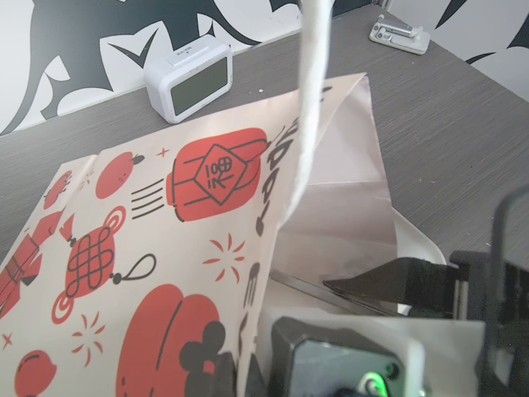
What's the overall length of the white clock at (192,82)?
About 139 mm.
